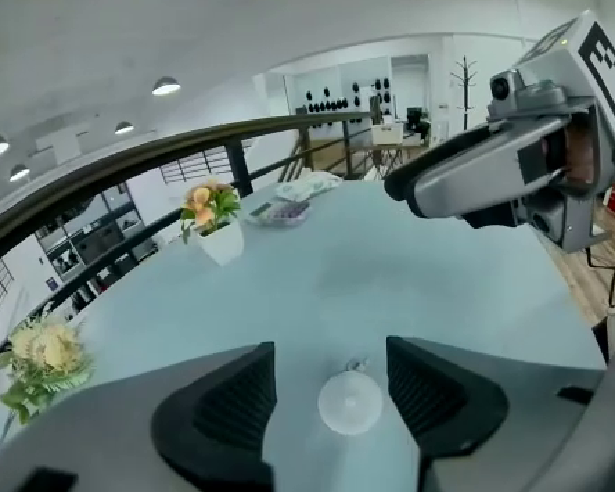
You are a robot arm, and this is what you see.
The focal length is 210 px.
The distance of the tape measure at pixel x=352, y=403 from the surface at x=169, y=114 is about 632.2 cm.
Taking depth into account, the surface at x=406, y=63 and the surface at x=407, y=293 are 532.6 cm apart.
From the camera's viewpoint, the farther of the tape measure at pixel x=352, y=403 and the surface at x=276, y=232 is the surface at x=276, y=232.
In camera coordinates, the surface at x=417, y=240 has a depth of 32.5 cm.
